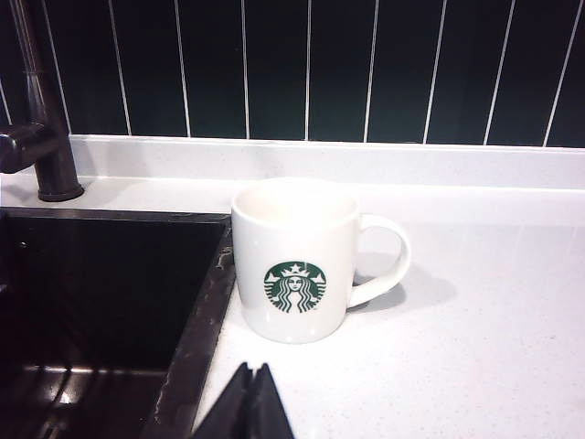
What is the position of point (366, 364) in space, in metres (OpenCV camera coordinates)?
(0.044, 0.093, 0.267)

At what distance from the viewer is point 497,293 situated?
1.117ft

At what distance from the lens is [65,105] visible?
0.537 metres

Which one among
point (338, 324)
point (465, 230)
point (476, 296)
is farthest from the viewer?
point (465, 230)

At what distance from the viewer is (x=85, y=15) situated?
1.609 ft

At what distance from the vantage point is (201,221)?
43.4 cm

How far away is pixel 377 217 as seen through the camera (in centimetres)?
28.2

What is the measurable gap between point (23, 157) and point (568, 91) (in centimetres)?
62.1

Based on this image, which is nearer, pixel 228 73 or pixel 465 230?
pixel 465 230

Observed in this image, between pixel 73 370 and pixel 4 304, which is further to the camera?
pixel 73 370

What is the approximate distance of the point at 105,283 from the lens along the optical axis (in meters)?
0.461

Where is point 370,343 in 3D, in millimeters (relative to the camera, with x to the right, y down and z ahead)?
(50, 85, 283)

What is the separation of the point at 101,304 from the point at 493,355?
40.1 cm

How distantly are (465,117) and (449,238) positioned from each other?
0.189 meters

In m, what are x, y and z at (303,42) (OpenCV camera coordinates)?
(0.006, -0.209, 0.497)

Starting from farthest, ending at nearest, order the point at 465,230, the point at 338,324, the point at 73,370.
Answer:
the point at 73,370, the point at 465,230, the point at 338,324

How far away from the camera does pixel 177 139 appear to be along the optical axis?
0.546 meters

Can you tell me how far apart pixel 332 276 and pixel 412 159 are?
0.324 meters

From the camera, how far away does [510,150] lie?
0.533 meters

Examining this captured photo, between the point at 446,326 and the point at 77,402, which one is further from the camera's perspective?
the point at 77,402

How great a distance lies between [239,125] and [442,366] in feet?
1.272

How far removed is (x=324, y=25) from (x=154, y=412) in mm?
436

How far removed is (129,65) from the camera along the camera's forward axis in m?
0.514
